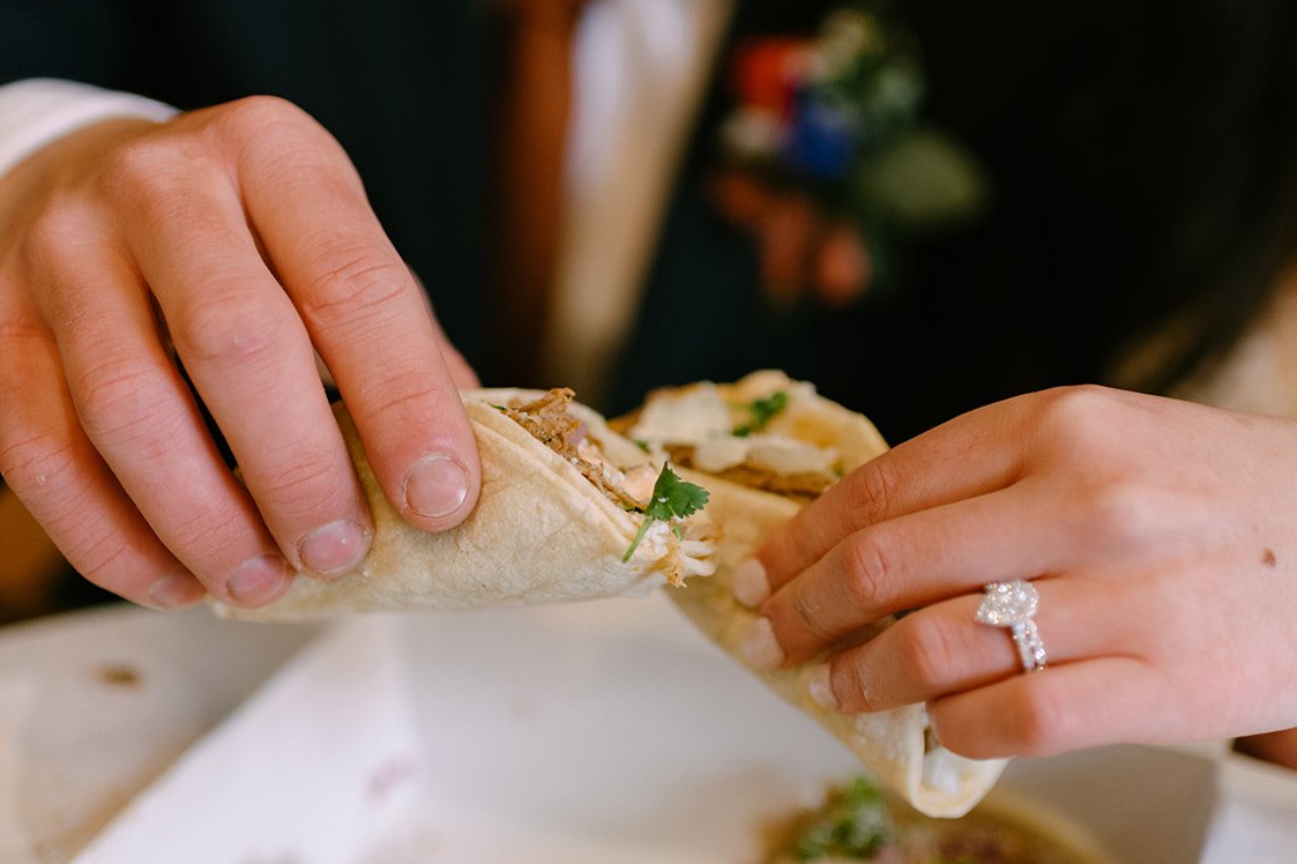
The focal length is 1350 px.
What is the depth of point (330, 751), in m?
0.366
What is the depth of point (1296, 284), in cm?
46.9
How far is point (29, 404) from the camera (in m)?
0.263
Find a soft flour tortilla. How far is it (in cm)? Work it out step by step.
Position in the image: (506, 530)
Endpoints: (217, 608), (706, 512)
Size in the image = sqrt((706 - 217)^2 + (608 - 512)^2) = 498 px
Actual size: about 9.5 cm
Depth = focal length * actual size / size in the image = 1350 * 9.5 / 498 = 25.8 cm
